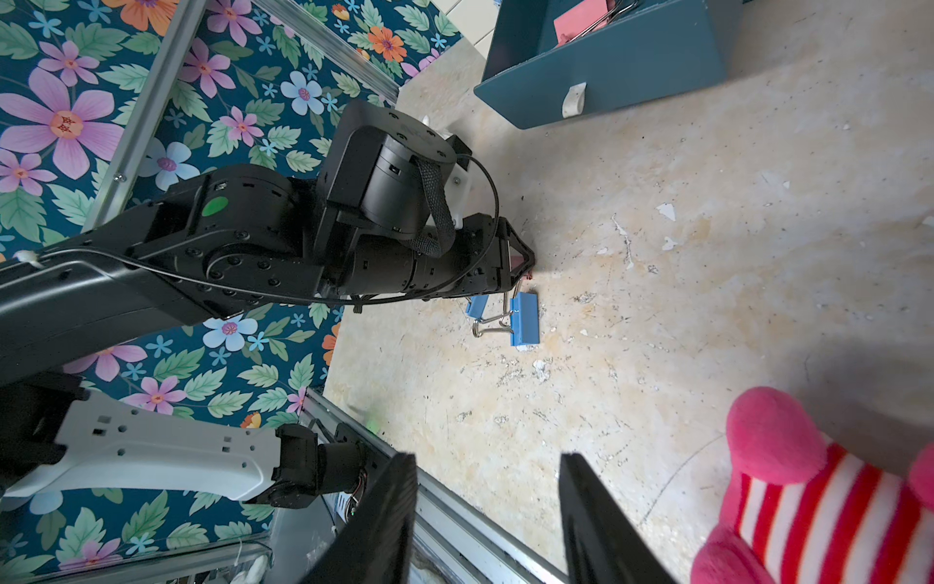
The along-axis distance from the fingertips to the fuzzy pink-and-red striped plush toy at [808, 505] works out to 2.7 cm.
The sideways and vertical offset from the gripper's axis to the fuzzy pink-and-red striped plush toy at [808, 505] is 14.5 cm right and 6.0 cm down.
